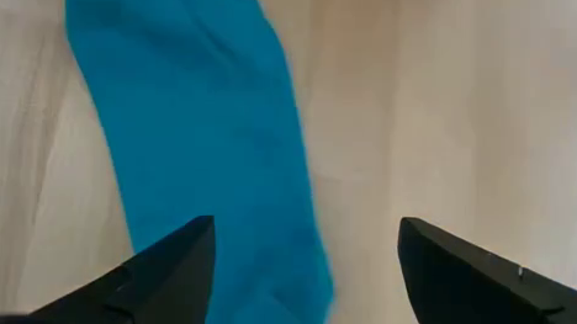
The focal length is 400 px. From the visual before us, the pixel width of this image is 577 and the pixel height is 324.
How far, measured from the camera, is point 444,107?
0.678ft

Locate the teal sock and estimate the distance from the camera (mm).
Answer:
[202,160], 163 mm

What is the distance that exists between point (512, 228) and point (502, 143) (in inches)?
1.75

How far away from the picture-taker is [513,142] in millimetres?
218

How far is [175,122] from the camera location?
0.529ft

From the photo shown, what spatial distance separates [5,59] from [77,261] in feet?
0.261

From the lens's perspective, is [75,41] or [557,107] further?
[557,107]

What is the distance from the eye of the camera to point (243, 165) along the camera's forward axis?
167mm

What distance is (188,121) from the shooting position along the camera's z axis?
16.3 centimetres

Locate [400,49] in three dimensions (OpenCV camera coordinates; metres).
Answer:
(0.055, -0.055, 0.203)

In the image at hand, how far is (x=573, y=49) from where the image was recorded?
0.796 ft

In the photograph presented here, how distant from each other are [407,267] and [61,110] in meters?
0.133

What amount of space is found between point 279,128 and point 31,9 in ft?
0.351

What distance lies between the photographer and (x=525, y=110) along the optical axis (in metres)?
0.224

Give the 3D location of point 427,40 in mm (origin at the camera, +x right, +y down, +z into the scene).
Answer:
(70, -62, 209)

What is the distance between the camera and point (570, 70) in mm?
239

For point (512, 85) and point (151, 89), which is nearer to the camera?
point (151, 89)

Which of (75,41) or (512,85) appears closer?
(75,41)
